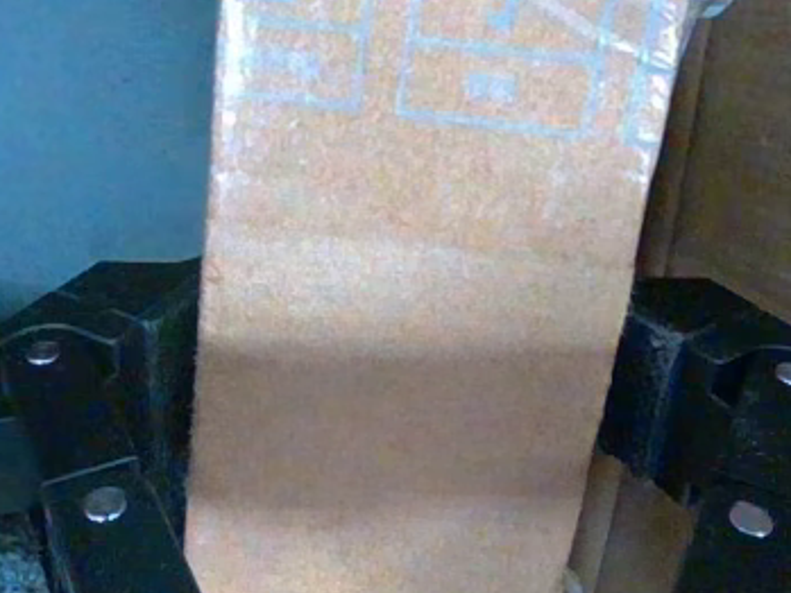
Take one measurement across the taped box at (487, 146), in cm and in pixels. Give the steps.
Actual span ≈ 5.2 cm
Opposite edges: (217, 129), (656, 157)
Apparent span = √((656 - 217)² + (157 - 129)²) = 440 px
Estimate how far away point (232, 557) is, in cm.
12.9
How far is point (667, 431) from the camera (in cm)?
12.3
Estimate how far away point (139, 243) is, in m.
0.29
